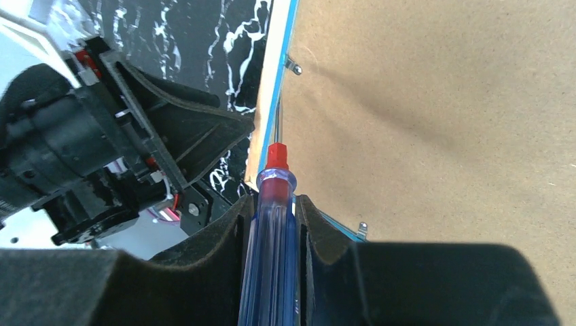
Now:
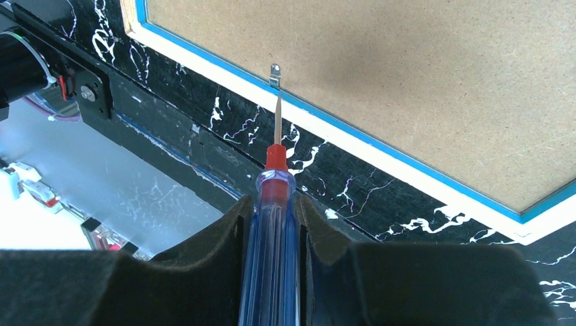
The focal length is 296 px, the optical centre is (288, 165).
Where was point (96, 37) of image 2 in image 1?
[214, 173]
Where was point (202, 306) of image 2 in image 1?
on the gripper
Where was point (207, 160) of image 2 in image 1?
hidden
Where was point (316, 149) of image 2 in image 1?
hidden
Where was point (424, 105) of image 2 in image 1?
hidden
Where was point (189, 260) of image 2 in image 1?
on the gripper
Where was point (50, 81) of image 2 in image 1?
[168, 197]
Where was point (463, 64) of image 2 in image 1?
[533, 253]
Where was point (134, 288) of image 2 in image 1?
on the gripper
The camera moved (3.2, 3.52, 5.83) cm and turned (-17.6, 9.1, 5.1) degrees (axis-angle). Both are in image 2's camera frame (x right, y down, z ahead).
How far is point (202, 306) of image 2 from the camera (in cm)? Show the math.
Same point in image 1: it moves with the camera, so can't triangulate
Estimated depth ≈ 5.7 cm
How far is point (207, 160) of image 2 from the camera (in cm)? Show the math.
Same point in image 1: hidden, so can't triangulate
Estimated depth ≈ 33.4 cm
